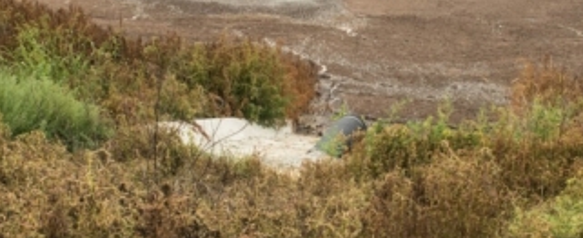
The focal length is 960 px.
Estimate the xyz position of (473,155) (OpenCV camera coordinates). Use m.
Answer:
(1.19, 0.24, 6.27)

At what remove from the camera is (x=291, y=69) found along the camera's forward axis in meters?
9.55

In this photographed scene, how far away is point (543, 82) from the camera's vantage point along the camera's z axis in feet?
28.3

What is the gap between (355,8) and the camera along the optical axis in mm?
13044

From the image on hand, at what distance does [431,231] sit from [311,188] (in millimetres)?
823

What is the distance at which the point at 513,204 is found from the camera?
5365mm

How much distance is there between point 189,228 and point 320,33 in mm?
7934

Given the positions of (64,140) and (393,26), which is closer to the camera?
(64,140)

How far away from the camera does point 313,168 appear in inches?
246

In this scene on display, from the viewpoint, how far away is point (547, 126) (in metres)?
7.24

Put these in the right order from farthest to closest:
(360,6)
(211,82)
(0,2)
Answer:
(360,6), (0,2), (211,82)

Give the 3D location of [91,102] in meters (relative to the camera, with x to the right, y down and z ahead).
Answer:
(-1.51, -0.12, 7.31)

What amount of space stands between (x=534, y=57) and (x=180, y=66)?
13.8 feet

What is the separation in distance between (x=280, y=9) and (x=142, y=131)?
720 centimetres

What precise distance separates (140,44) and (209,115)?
168 centimetres

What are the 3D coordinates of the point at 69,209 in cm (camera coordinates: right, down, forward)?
(-94, 39, 410)

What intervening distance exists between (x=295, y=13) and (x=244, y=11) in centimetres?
70

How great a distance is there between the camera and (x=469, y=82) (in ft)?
32.8

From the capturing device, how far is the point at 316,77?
10120 mm

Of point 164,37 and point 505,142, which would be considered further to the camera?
point 164,37

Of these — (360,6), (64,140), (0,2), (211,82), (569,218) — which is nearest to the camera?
(569,218)

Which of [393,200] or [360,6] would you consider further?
[360,6]

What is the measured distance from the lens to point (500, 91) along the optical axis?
9694mm
